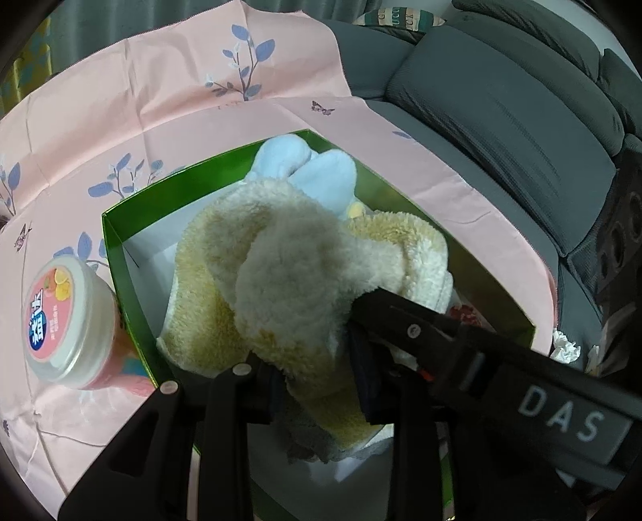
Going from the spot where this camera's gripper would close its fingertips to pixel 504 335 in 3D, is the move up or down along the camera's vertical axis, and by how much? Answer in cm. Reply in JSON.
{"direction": "down", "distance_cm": 2.4}

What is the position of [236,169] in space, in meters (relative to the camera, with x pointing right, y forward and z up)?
(-0.071, 0.188, 0.078)

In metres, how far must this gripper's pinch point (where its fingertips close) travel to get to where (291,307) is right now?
0.054

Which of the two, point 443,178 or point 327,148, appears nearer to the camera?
point 327,148

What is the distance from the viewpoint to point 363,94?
55.4 cm

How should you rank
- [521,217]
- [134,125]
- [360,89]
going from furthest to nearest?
[360,89] → [521,217] → [134,125]

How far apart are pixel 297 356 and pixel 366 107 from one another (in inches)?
22.10

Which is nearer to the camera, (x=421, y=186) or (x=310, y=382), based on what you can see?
(x=310, y=382)

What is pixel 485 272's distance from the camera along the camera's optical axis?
147mm

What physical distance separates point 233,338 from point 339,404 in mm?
60

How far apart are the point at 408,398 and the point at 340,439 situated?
6.3 cm

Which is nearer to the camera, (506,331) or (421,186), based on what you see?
(506,331)

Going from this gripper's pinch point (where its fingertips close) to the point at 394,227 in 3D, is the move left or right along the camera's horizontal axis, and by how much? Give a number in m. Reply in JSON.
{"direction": "right", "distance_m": 0.034}

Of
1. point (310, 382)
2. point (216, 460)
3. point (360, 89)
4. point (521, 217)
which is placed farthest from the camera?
point (360, 89)

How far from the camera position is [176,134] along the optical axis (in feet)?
0.956

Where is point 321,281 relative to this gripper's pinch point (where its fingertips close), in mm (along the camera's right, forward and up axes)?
(0, -45, 28)

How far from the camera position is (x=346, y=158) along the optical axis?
147 millimetres

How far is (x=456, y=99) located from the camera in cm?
43.0

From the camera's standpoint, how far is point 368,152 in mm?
345

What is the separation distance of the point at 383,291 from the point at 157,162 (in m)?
0.319

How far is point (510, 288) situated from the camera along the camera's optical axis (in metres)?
0.254

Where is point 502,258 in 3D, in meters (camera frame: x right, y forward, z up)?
(0.259, 0.283, 0.005)

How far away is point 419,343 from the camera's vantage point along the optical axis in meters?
0.066

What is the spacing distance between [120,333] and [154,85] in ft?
1.486

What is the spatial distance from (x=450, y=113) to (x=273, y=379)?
0.635 meters

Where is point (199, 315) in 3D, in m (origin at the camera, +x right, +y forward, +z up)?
(-0.061, 0.110, -0.027)

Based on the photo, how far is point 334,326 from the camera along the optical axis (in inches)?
3.46
